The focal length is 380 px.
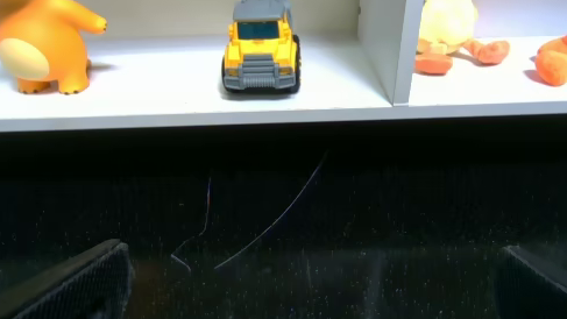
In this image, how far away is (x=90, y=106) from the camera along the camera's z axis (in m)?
0.31

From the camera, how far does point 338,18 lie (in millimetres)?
449

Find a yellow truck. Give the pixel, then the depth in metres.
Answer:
(262,44), 0.285 metres

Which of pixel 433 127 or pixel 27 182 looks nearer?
pixel 27 182

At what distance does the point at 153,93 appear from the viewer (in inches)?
12.81

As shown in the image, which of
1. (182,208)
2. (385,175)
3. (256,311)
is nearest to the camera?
(256,311)

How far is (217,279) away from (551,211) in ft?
0.97

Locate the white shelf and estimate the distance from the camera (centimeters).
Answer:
[157,106], 30.6 centimeters

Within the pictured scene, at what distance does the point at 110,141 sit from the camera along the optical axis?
1.465 feet

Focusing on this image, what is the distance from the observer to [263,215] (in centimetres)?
33.8

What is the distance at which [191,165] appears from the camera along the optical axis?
15.85 inches

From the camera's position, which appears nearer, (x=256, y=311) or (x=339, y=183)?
(x=256, y=311)

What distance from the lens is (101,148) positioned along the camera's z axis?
435 millimetres

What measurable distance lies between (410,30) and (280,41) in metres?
0.10

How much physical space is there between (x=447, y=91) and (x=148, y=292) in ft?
0.93

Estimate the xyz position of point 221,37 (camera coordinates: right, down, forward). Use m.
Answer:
(-0.073, -0.145, 0.449)

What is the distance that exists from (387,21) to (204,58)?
19.0 centimetres

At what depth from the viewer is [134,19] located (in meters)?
0.45

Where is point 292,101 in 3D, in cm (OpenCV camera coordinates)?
(0.8, -4.7, 30.5)
